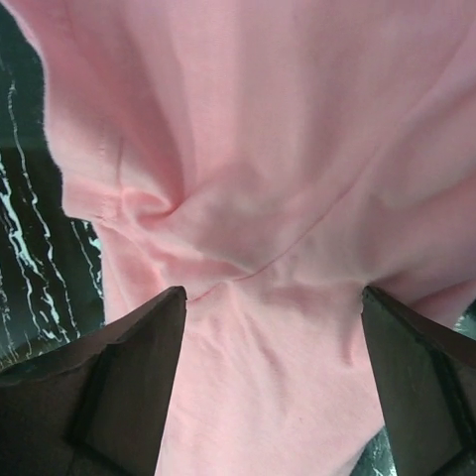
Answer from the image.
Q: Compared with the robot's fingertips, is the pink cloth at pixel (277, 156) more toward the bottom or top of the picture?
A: top
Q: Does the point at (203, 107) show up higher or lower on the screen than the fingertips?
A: higher
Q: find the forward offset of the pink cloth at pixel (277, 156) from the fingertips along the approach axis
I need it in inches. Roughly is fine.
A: 1 inch
